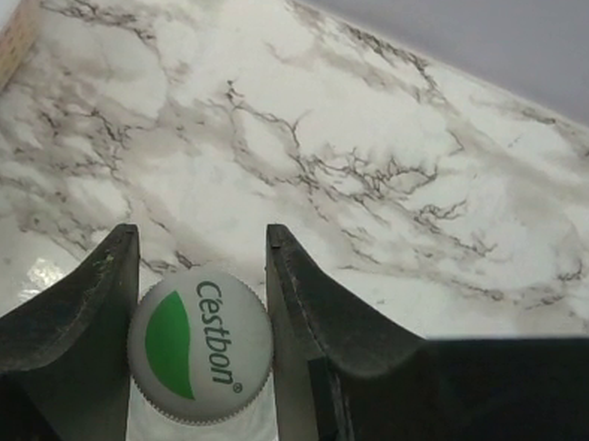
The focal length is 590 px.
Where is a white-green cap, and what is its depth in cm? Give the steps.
Pixel: (199, 347)
Edges: (201, 268), (201, 422)
Size in the image = 422 - 268 = 154 px
Physical size: about 3.0 cm
Depth = focal length * physical size / size in the image = 590 * 3.0 / 154 = 11.5 cm
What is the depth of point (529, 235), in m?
0.36
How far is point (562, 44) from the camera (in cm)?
34.2
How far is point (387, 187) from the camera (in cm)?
37.3
